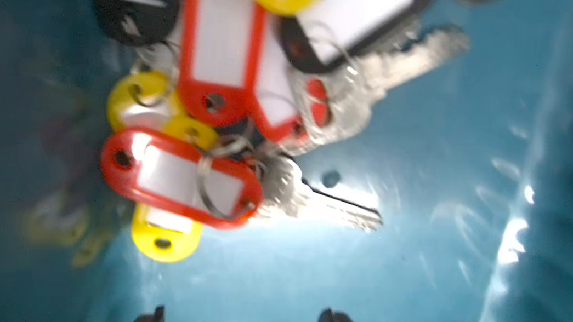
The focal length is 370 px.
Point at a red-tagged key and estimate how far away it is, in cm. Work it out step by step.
Location: (146, 160)
Endpoints: (102, 151), (259, 204)
Apparent size = √((259 − 102)² + (204 − 151)²) = 166 px
True size ≈ 4.8 cm
Distance = focal length × true size ÷ apparent size = 370 × 4.8 ÷ 166 = 10.7 cm
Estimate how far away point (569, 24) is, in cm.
10.5
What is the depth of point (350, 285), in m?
0.132
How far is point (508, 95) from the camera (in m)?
0.112
